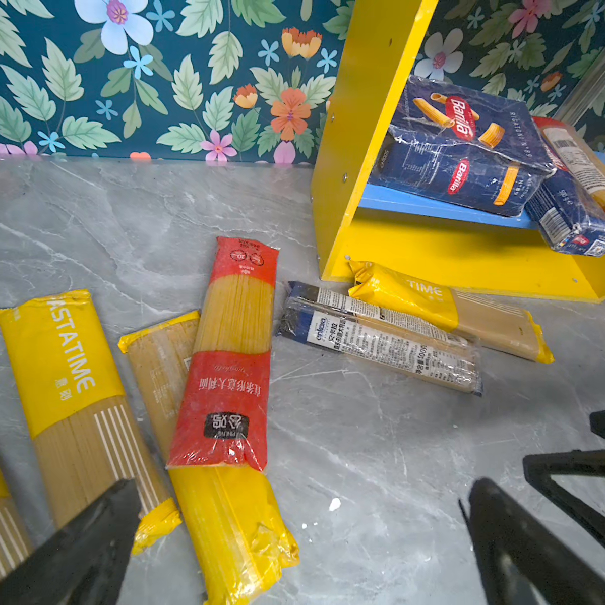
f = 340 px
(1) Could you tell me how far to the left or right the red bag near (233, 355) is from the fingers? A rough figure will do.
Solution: It comes to 72 mm to the left.
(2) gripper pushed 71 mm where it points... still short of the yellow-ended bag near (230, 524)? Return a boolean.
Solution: true
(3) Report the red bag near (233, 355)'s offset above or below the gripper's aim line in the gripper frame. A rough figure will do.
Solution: The gripper's vertical error to the red bag near (233, 355), expressed in its own frame, is 112 mm down.
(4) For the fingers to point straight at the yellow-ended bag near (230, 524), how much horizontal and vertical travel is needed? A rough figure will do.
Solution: 61 mm to the left and 194 mm down should do it.
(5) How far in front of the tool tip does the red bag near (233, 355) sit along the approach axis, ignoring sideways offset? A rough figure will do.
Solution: Around 230 mm forward.
